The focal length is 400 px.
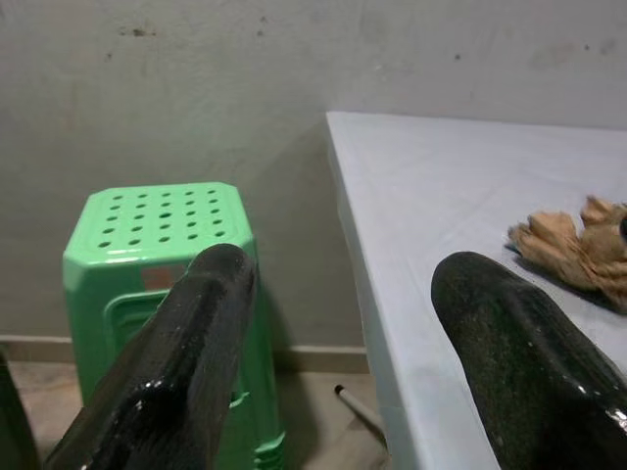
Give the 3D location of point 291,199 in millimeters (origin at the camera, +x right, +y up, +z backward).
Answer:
(-56, 81, -866)

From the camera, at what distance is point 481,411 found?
81 millimetres

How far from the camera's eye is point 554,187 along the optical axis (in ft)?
1.519

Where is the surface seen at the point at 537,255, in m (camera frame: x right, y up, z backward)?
(0.147, -0.012, -0.264)

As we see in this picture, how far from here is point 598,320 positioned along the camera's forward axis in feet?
0.793

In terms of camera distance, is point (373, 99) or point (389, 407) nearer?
point (389, 407)

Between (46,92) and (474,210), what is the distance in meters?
0.828

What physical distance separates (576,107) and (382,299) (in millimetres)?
860

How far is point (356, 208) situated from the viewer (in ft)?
1.192

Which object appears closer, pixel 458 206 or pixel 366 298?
pixel 366 298

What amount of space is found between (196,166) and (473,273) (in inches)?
32.17

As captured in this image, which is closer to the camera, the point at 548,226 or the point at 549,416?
the point at 549,416

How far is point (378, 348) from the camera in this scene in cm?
22.2

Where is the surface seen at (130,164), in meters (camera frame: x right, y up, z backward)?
(-0.391, 0.153, -0.828)

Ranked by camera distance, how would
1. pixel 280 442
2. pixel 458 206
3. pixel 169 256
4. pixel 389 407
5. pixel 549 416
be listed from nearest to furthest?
pixel 549 416
pixel 389 407
pixel 458 206
pixel 169 256
pixel 280 442

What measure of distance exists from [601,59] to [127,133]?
99.1cm

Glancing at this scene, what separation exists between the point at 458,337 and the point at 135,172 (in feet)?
2.847

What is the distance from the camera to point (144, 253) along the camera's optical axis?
53.9 centimetres

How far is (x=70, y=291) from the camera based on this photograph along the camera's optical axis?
52.1 centimetres

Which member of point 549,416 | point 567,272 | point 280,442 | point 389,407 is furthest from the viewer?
point 280,442

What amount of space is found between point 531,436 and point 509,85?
0.918 metres

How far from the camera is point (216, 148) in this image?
2.698 ft

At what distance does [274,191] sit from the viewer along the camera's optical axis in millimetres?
861
